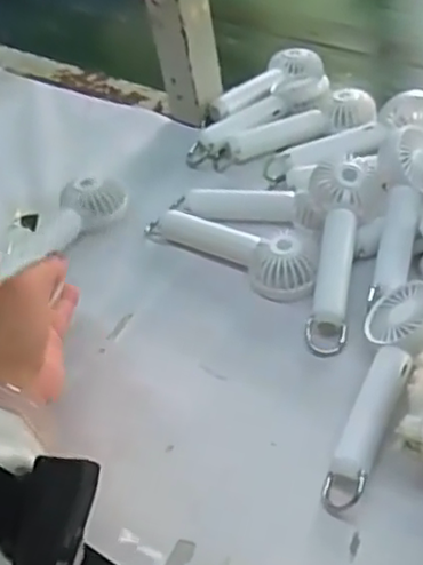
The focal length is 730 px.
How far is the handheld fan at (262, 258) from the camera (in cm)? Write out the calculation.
Edges: (146, 231), (317, 258)
Physical size ≈ 13.8 cm
Size in pixels = √((317 - 146)² + (258 - 231)²) = 173 px
Depth = focal length · physical size / size in pixels = 730 · 13.8 / 173 = 58.2 cm
